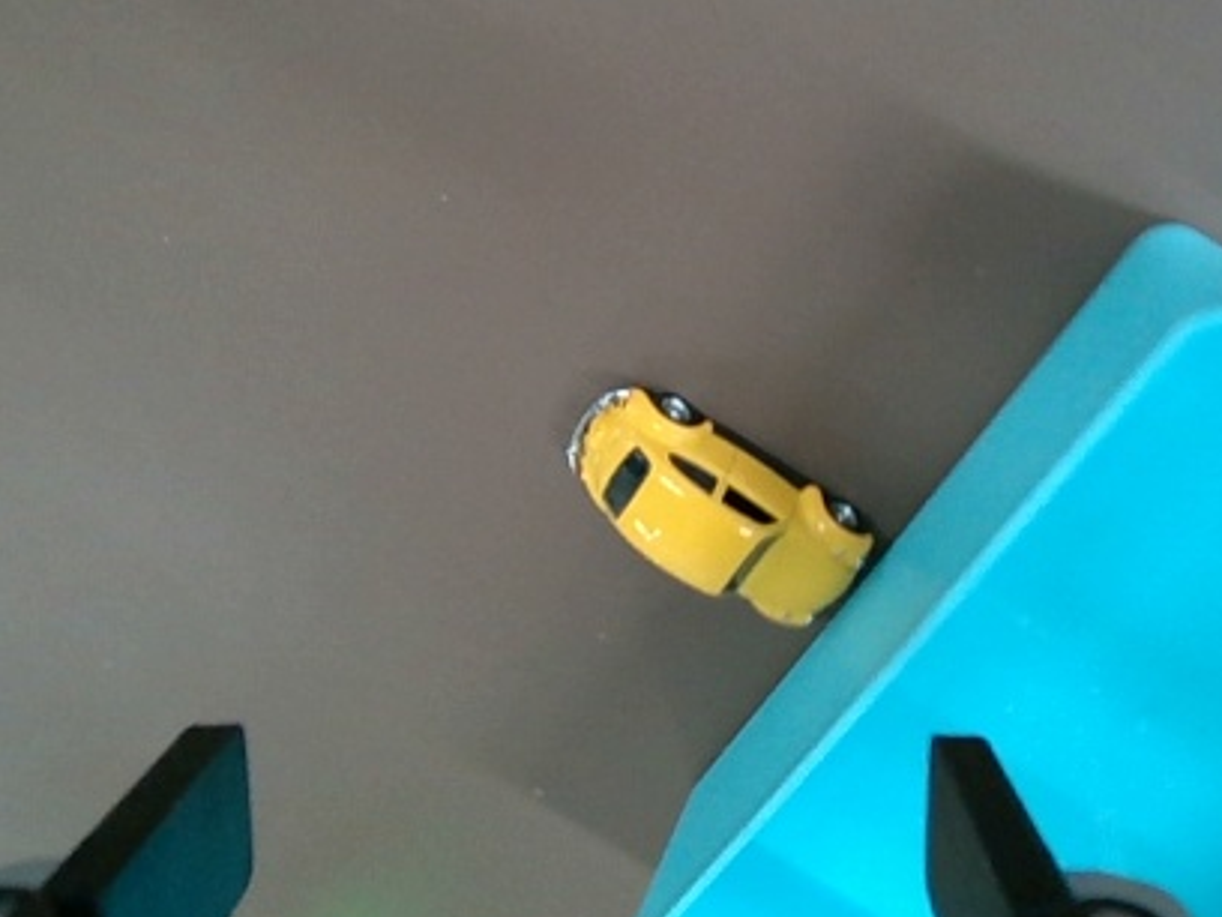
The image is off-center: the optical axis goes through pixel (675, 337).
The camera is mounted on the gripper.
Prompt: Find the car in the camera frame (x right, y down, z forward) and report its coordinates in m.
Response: [0.008, 0.053, 0.382]

